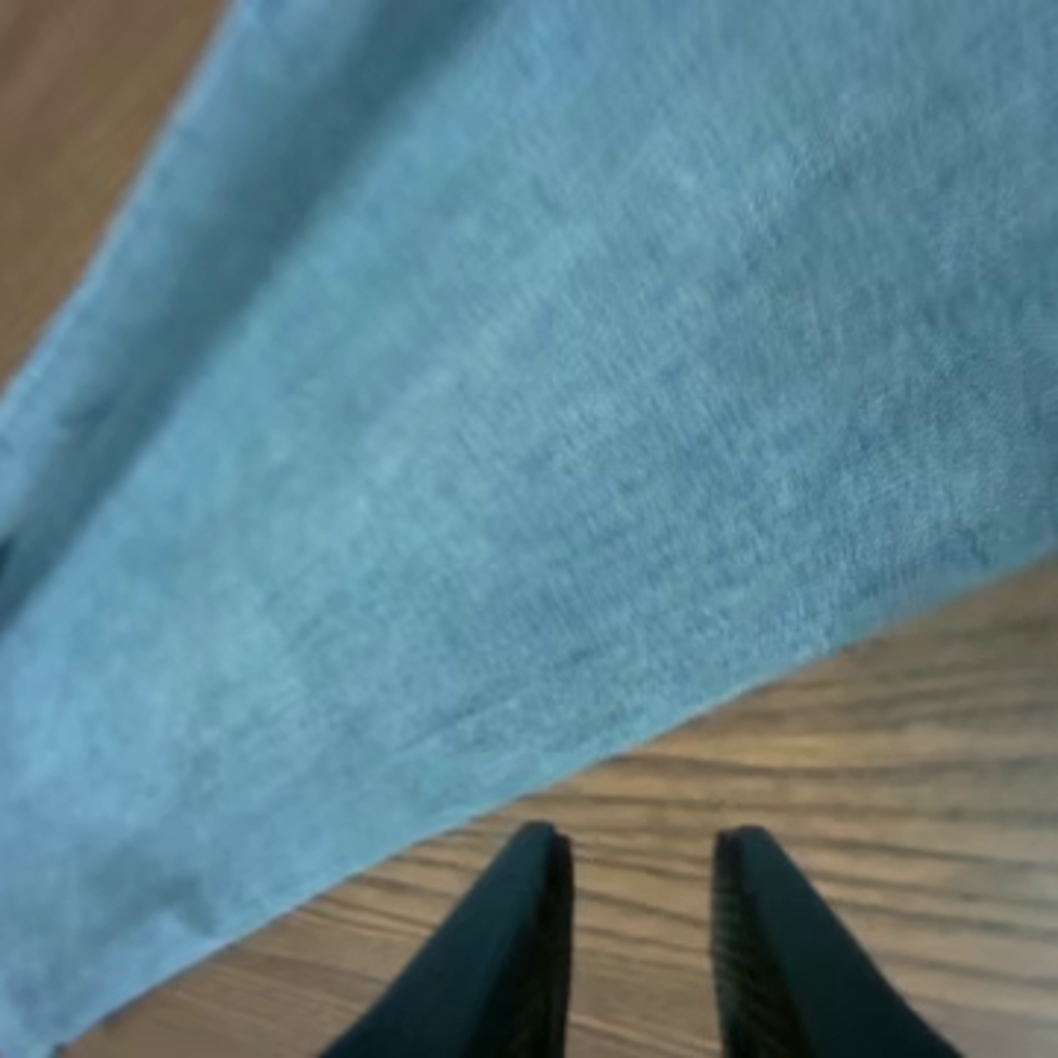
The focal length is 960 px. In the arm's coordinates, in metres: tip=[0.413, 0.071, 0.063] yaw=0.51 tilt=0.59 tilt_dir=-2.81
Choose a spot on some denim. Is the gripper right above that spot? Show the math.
Denim: at (733, 383)
Where the gripper would land: (887, 625)
Error right in the picture ≈ -0.028 m
Error up in the picture ≈ 0.035 m
Picture right, in the arm's axes = (cos(yaw), sin(yaw)) = (cos(0.51), sin(0.51)) = (0.873, 0.488)
Picture up, in the arm's axes = (-sin(yaw), cos(yaw)) = (-0.488, 0.873)
Move = error right × picture right + error up × picture up = -0.028 × (0.873, 0.488) + 0.035 × (-0.488, 0.873) = (-0.042, 0.017) m
Goal = tip + move = (0.413, 0.071) + (-0.042, 0.017) = (0.371, 0.088) m
Length of the move = √((-0.042)² + 0.017²) = 0.045 m
Lined up (within 0.02 m)? 0.045 ≥ 0.02, so no
